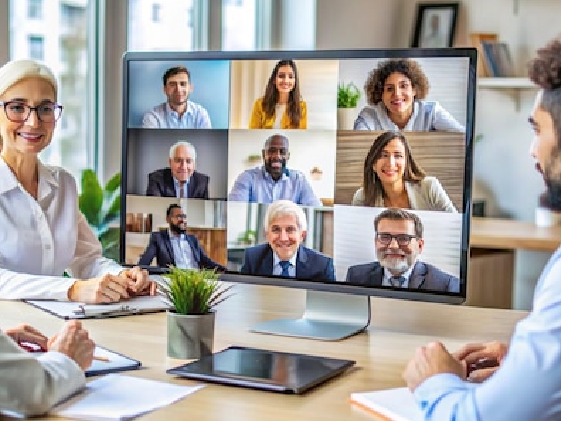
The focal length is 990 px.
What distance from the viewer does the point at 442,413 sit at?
1278 mm

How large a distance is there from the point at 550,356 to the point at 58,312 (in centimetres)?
112

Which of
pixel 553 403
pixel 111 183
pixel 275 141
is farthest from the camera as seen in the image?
pixel 111 183

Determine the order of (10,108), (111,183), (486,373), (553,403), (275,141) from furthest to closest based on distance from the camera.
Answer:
(111,183) > (10,108) > (275,141) > (486,373) > (553,403)

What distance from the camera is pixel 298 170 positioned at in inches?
73.9

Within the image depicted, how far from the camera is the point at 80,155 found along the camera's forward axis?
366cm

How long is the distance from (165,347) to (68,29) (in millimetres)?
2079

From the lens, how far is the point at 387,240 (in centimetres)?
183

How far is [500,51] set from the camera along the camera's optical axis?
5.25 m

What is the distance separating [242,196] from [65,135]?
181cm

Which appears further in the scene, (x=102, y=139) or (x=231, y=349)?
(x=102, y=139)

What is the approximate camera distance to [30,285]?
2.15m

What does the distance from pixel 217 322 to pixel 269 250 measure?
0.20 m

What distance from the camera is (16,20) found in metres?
3.26

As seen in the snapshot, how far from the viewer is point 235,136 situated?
1933 mm

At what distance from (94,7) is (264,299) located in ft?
6.04

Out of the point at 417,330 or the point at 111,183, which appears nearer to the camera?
the point at 417,330

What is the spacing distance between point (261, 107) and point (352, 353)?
50cm

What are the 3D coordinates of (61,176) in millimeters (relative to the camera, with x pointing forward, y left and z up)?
(2428, 538, 84)

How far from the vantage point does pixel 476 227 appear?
4702 mm

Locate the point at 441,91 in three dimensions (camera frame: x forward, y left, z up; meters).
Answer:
(1.77, -0.29, 0.21)

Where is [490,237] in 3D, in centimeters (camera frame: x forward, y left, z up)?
(436, -92, -12)
